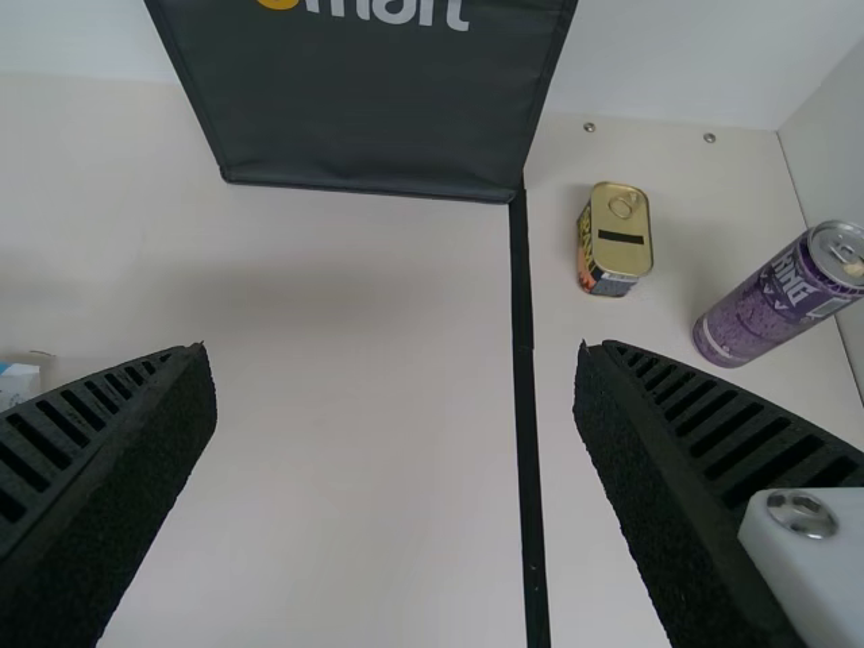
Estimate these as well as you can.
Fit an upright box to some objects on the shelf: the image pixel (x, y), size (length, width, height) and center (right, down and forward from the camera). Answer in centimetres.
gold tin can: [614, 240], [10.4, 6.1, 4.7], [16.7, -7.6, 50.3] cm

